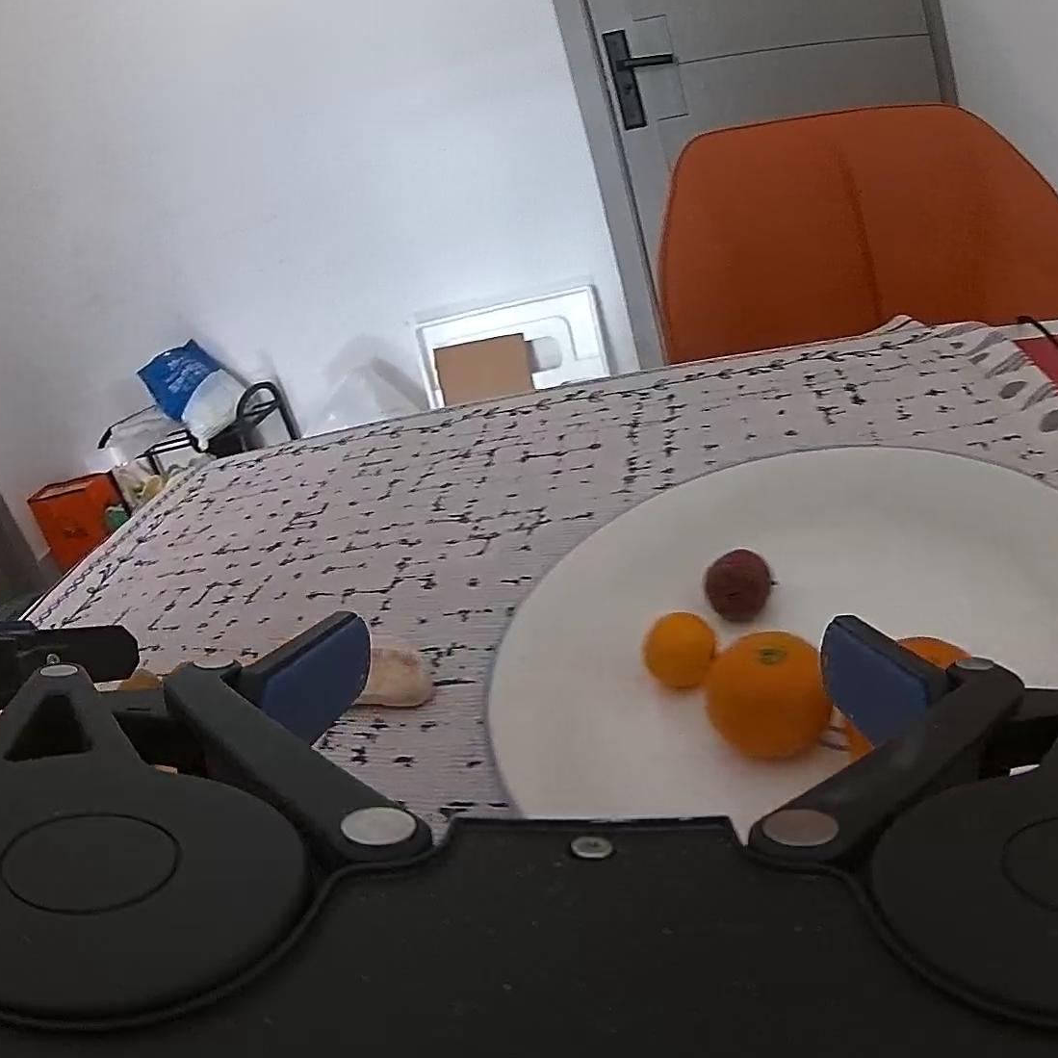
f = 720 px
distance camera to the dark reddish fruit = 9.4 in
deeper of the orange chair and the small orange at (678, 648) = the orange chair
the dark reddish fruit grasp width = 1.0 in
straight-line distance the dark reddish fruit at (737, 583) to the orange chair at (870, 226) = 23.3 in
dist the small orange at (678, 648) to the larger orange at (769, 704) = 1.7 in
